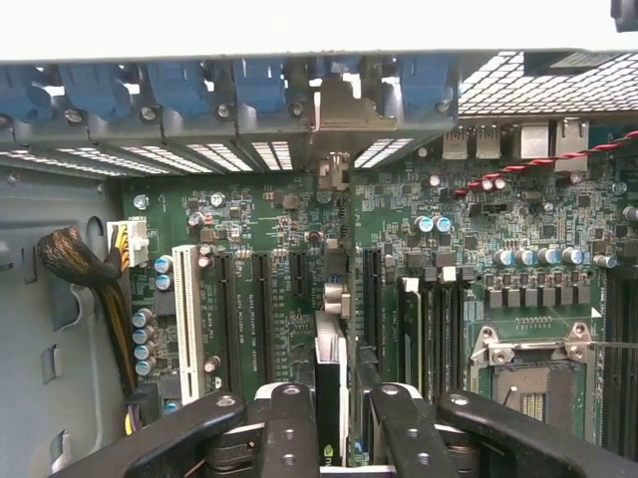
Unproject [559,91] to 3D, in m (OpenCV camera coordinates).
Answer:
(0.093, -0.059, 0.149)

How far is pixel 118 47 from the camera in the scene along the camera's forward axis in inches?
2.59

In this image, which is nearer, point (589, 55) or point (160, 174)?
point (589, 55)

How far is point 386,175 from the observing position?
0.720 feet

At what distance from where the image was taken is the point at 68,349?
0.174 m

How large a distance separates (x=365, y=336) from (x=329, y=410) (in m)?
0.089

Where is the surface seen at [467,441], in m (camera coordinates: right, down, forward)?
(0.038, 0.051, 0.099)

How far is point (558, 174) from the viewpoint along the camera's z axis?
221 mm

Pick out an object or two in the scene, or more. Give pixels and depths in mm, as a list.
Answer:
- green motherboard (299, 249): 221 mm
- bare processor socket (528, 368): 228 mm
- blue retention clips (179, 85): 93 mm

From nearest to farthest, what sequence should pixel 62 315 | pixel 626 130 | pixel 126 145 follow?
pixel 126 145 → pixel 62 315 → pixel 626 130

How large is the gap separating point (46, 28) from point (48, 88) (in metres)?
0.043

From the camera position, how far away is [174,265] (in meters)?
0.204

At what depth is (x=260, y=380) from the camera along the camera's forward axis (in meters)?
0.224

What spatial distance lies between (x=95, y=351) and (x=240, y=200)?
0.349 feet

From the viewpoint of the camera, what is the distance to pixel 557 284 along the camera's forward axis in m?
0.227

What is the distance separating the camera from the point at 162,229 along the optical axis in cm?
21.7

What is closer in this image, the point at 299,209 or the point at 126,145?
the point at 126,145

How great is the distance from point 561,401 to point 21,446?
0.887ft
